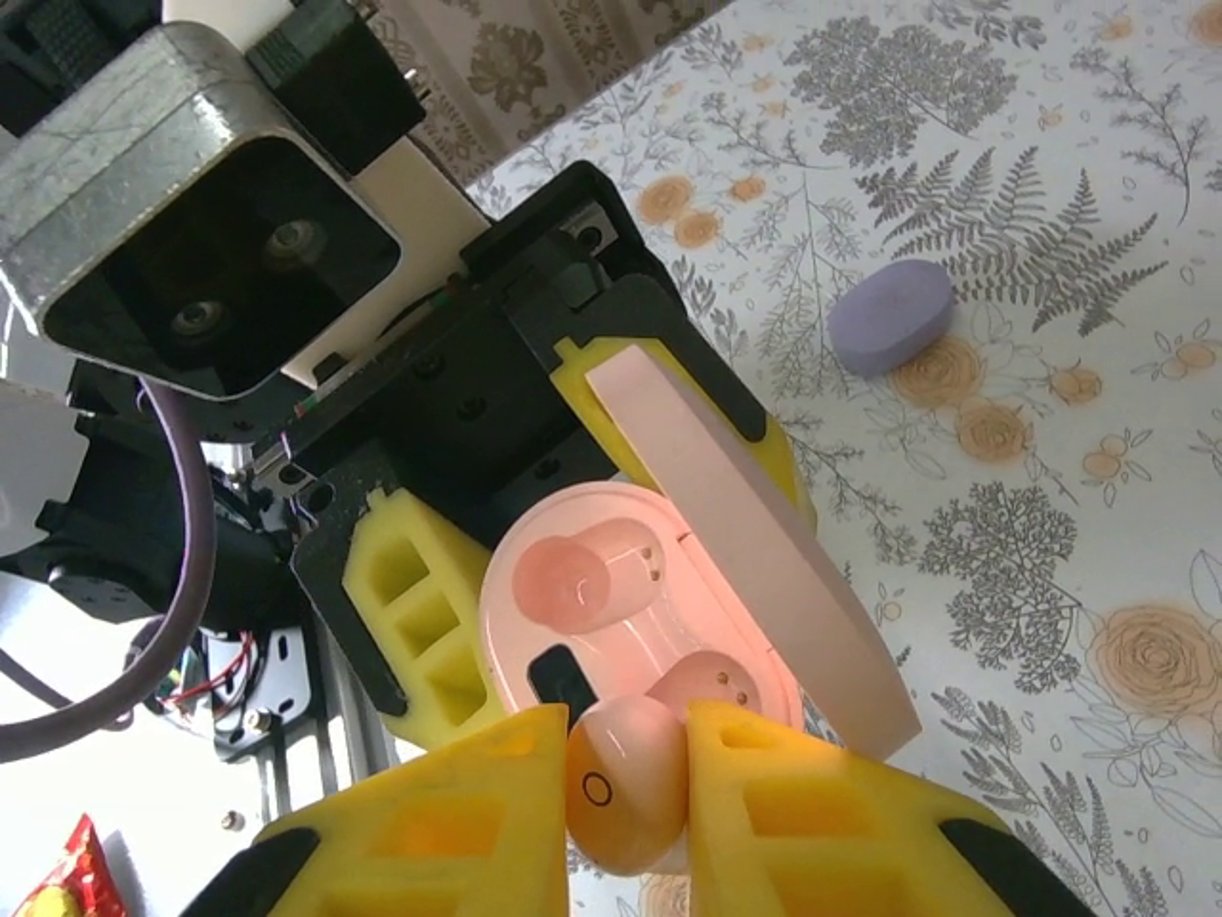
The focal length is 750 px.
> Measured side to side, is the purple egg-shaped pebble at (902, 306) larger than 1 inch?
yes
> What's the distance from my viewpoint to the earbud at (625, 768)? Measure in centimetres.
8.3 centimetres
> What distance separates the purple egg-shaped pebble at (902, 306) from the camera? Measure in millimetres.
341 millimetres
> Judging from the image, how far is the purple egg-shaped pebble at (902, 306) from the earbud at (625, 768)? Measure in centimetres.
30.7 centimetres
